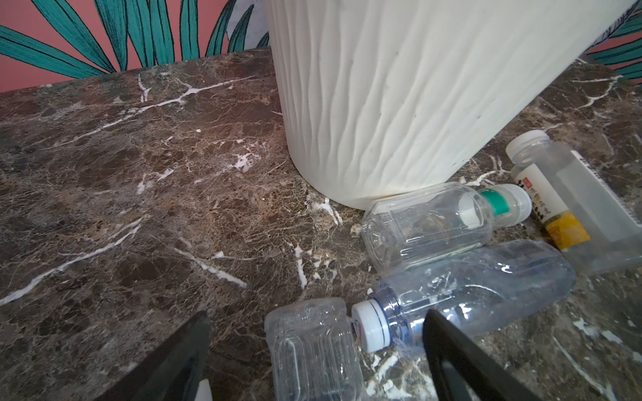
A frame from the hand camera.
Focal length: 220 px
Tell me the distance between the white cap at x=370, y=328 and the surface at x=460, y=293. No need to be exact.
roughly 7 centimeters
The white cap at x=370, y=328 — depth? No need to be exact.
roughly 16 centimeters
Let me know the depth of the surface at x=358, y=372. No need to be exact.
roughly 15 centimeters
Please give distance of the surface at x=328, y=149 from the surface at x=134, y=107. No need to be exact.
roughly 31 centimeters
